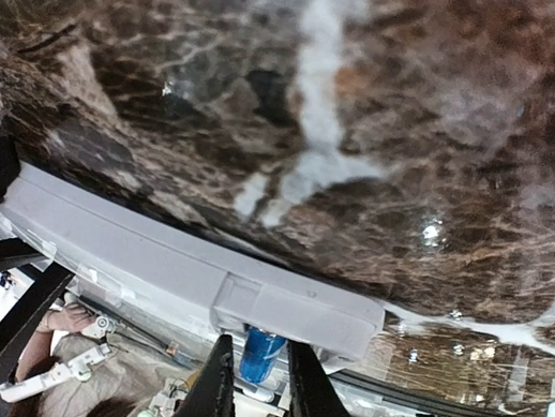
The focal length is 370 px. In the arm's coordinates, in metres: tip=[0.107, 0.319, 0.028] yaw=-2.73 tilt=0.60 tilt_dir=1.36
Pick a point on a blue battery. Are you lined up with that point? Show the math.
Blue battery: pixel (264, 346)
Spot straight below the gripper: (261, 348)
Offset right in the picture ≈ 0.001 m
Offset up in the picture ≈ 0.004 m
Picture right, in the arm's axes = (cos(yaw), sin(yaw)) = (cos(-2.73), sin(-2.73)) = (-0.916, -0.400)
Picture up, in the arm's axes = (-sin(yaw), cos(yaw)) = (0.400, -0.916)
Move = offset right · picture right + offset up · picture up = 0.001 · (-0.916, -0.400) + 0.004 · (0.400, -0.916) = (0.001, -0.004) m
Target = tip + move = (0.107, 0.319) + (0.001, -0.004) = (0.108, 0.315) m
Length of the move = √(0.001² + (-0.004)²) = 0.004 m
Lined up (within 0.02 m)? 0.004 < 0.02, so yes
